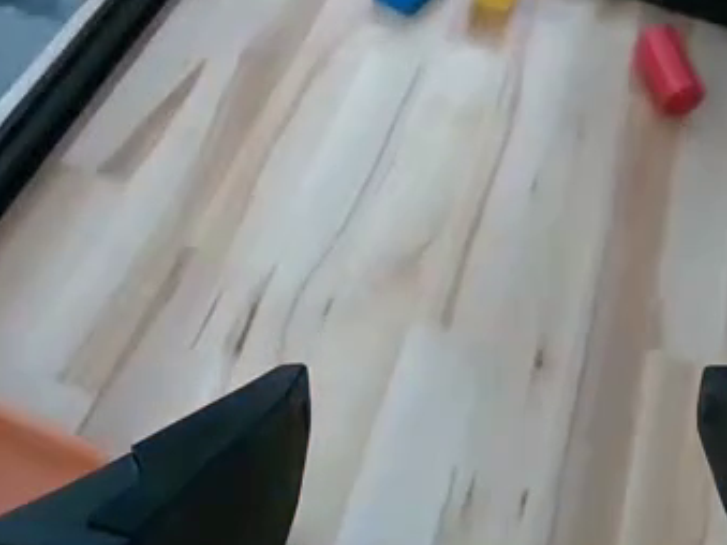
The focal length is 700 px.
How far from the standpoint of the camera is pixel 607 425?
1.155 ft

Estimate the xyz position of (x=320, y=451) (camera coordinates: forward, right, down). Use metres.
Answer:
(0.341, -0.020, 0.087)

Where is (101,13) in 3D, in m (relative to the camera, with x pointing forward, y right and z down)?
(0.450, -0.160, -0.159)

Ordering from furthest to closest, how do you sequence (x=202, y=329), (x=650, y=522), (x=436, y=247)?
(x=436, y=247)
(x=202, y=329)
(x=650, y=522)

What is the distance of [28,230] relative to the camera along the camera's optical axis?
0.392m

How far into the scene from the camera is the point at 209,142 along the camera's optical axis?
42.9cm

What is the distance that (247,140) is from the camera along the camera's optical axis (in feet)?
1.413

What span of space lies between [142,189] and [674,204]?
0.323 metres

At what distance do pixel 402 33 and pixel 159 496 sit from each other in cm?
46.1

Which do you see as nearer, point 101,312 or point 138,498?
point 138,498

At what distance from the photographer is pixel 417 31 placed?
1.599ft

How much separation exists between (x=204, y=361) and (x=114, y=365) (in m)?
0.043

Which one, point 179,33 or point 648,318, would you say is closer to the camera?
point 648,318

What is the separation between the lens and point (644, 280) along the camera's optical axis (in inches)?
15.63

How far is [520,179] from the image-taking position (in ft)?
1.408

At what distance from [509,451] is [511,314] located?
0.078 meters

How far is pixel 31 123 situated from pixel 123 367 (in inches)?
6.12

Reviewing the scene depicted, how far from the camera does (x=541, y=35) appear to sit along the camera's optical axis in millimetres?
495

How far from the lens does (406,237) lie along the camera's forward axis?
40.4cm

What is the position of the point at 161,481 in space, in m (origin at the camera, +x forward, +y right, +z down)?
(0.069, -0.019, 0.020)

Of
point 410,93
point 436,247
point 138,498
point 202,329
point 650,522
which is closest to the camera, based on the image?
point 138,498

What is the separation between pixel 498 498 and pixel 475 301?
0.108 m

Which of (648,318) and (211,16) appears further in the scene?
(211,16)
